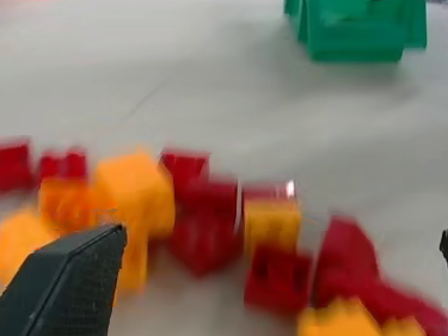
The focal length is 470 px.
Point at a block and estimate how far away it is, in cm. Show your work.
Pixel: (278, 274)
Edge pixels: (272, 312), (285, 250)
Apparent size = √((285 − 272)² + (312 − 250)²) = 63 px
Actual size ≈ 3.2 cm
Depth = focal length × actual size / apparent size = 470 × 3.2 / 63 = 23.9 cm
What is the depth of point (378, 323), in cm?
20.3
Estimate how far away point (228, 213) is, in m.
0.260
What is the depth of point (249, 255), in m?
0.249
